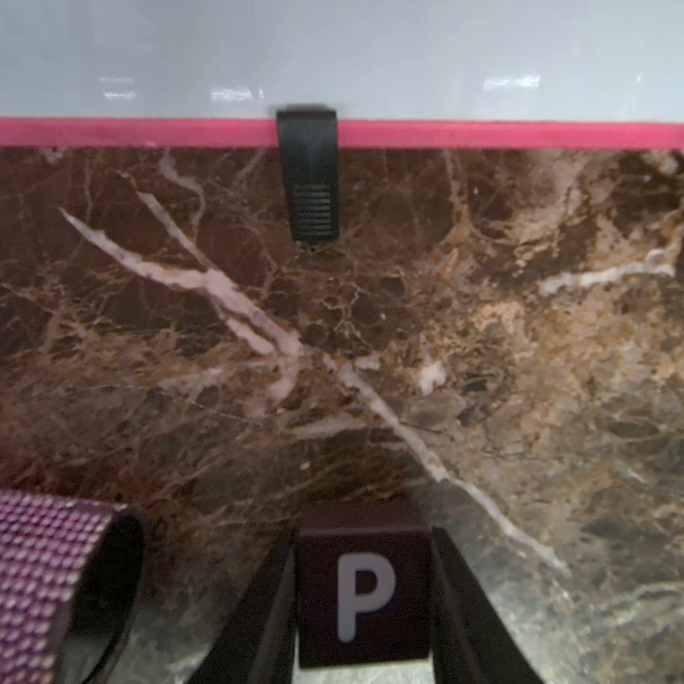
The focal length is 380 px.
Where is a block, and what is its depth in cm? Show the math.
Pixel: (365, 545)
Edge pixels: (297, 585), (429, 582)
Size in the image = sqrt((429 - 297)^2 + (585 - 582)^2) = 132 px
Actual size: about 2.8 cm
Depth = focal length * actual size / size in the image = 380 * 2.8 / 132 = 8.1 cm
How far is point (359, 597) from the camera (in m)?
0.080
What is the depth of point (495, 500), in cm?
10.5
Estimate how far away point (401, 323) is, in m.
0.110
